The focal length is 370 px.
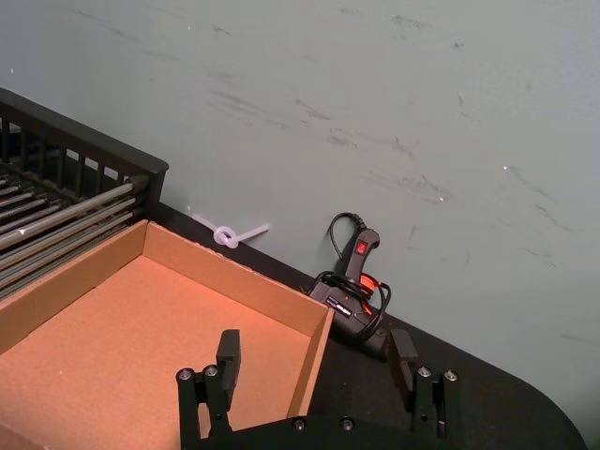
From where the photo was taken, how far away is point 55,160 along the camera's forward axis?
425mm

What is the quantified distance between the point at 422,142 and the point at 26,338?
361 millimetres

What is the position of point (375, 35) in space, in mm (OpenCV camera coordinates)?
(67, -179, 336)

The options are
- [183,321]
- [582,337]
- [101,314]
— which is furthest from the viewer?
[582,337]

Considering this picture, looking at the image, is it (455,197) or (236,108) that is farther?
(236,108)

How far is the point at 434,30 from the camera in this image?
0.321m

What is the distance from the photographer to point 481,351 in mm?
418

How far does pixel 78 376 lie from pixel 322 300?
0.204 metres

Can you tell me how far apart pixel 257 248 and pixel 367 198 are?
0.495ft

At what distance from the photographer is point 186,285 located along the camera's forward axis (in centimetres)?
35.5

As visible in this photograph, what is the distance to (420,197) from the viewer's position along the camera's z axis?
14.81 inches

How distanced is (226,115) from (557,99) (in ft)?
1.039

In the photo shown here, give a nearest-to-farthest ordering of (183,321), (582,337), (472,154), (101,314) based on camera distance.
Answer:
(101,314) → (183,321) → (472,154) → (582,337)

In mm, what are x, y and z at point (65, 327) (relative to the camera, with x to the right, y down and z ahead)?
(-175, 72, 271)

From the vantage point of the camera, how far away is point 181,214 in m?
0.467

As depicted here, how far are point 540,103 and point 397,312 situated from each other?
25.5 centimetres

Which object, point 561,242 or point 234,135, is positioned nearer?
point 561,242

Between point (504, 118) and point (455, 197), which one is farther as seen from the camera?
point (455, 197)

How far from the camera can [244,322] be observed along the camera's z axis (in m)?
0.342

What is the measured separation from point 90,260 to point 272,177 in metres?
0.203

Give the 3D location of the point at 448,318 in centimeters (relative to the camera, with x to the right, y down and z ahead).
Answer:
(16.6, 9.9, 41.6)

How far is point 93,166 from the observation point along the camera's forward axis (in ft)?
1.548

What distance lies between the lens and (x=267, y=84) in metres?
0.382
